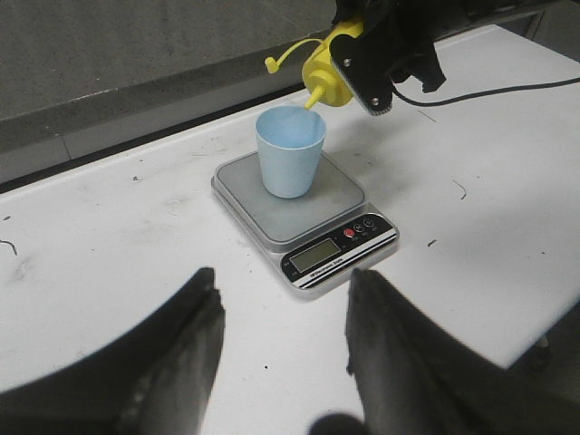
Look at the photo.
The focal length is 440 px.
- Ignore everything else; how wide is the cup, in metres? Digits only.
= 0.064
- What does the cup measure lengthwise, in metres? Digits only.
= 0.100
